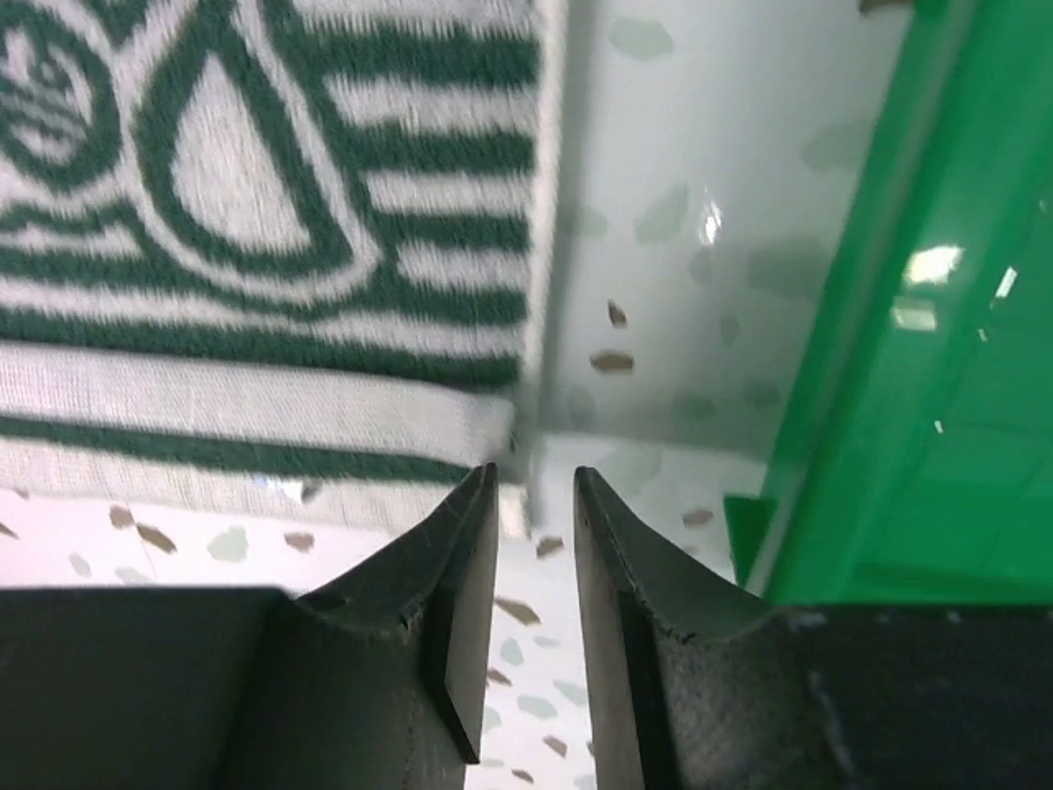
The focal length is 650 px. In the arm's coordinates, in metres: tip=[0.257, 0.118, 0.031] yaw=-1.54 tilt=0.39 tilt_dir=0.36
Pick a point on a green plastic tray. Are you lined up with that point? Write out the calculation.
Green plastic tray: pixel (909, 486)
Going straight down, the gripper lands at: (545, 431)
Gap right in the picture: about 0.092 m
Gap up in the picture: about -0.008 m
Picture right, in the arm's axes = (cos(yaw), sin(yaw)) = (cos(-1.54), sin(-1.54)) = (0.031, -1.000)
Picture up, in the arm's axes = (-sin(yaw), cos(yaw)) = (1.000, 0.031)
Move = gap right * picture right + gap up * picture up = 0.092 * (0.031, -1.000) + (-0.008) * (1.000, 0.031) = (-0.005, -0.092) m
Target = tip + move = (0.257, 0.118) + (-0.005, -0.092) = (0.252, 0.026) m
Length of the move = sqrt((-0.005)^2 + (-0.092)^2) = 0.092 m
Lined up (within 0.02 m)? 0.092 >= 0.02, so no
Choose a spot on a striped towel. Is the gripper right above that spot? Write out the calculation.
Striped towel: pixel (280, 206)
Going straight down, the gripper lands at: (545, 431)
Gap right in the picture: about -0.056 m
Gap up in the picture: about 0.059 m
Picture right, in the arm's axes = (cos(yaw), sin(yaw)) = (cos(-1.54), sin(-1.54)) = (0.031, -1.000)
Picture up, in the arm's axes = (-sin(yaw), cos(yaw)) = (1.000, 0.031)
Move = gap right * picture right + gap up * picture up = -0.056 * (0.031, -1.000) + 0.059 * (1.000, 0.031) = (0.057, 0.058) m
Target = tip + move = (0.257, 0.118) + (0.057, 0.058) = (0.314, 0.176) m
Length of the move = sqrt(0.057^2 + 0.058^2) = 0.081 m
Lined up (within 0.02 m)? 0.081 >= 0.02, so no
